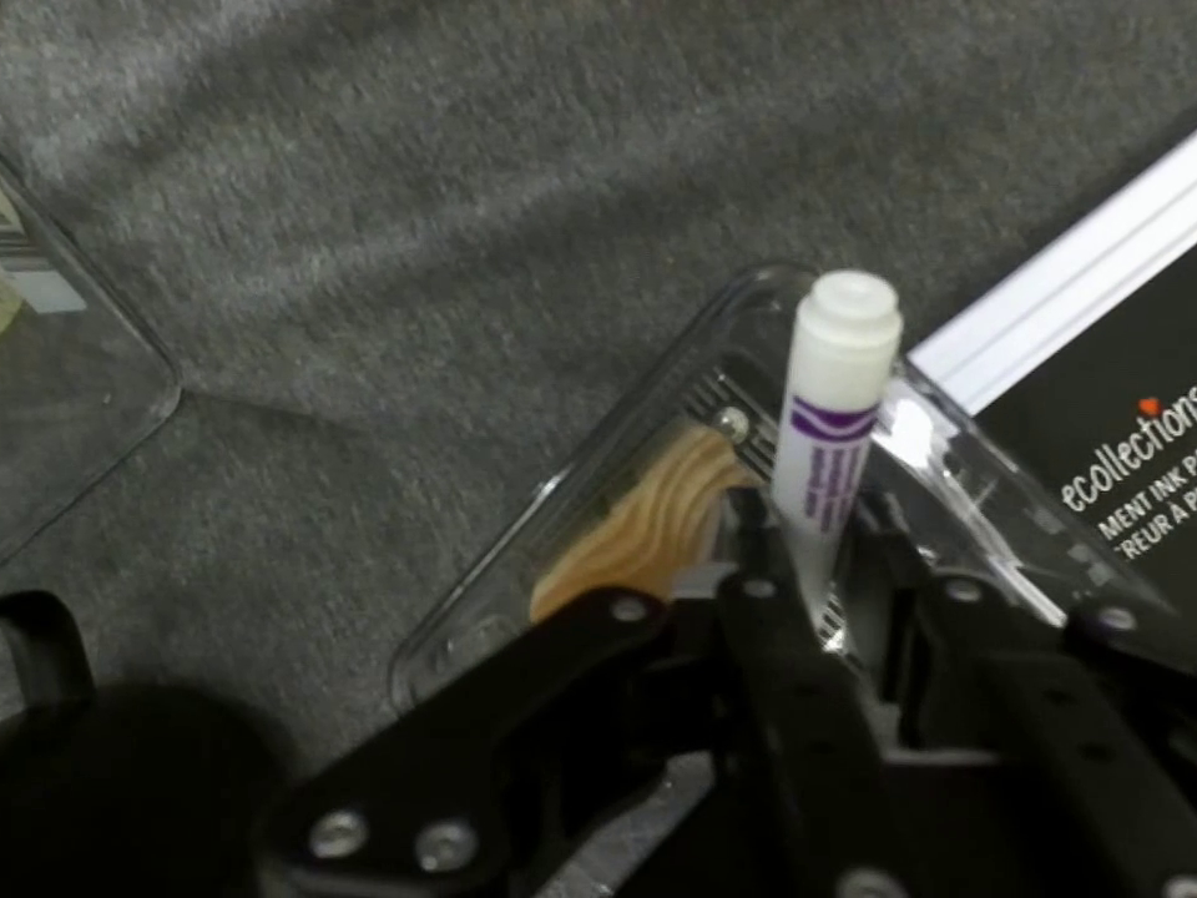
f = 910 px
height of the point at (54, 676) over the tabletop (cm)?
It's 3.0 cm up.
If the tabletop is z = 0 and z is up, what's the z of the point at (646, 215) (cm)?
It's 0.0 cm up.
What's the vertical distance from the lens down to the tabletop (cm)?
The camera is at 22.5 cm.
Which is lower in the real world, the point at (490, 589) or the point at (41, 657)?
It's the point at (41, 657).
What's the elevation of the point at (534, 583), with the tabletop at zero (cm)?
Its height is 4.9 cm.
